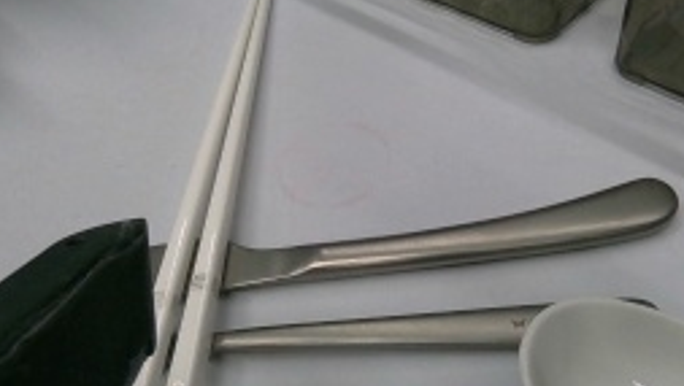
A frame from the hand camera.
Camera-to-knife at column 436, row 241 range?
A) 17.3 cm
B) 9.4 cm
A
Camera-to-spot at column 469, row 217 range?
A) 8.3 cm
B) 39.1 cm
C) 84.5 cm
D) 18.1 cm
D
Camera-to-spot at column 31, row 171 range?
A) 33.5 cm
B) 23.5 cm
B
